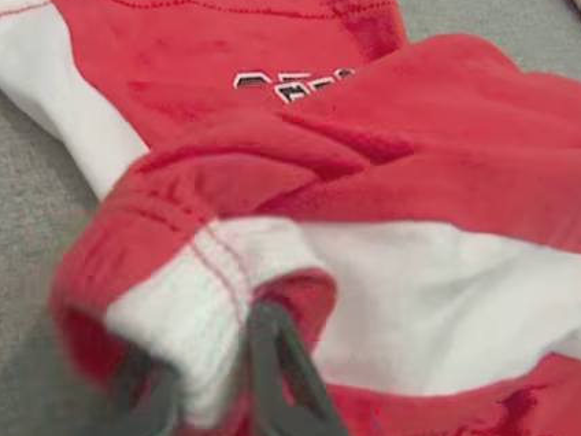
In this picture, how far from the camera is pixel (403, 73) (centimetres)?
Its depth is about 19.0 cm.

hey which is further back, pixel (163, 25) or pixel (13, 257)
I think pixel (163, 25).

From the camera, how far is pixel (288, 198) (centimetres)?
Somewhere near 13.6 cm.

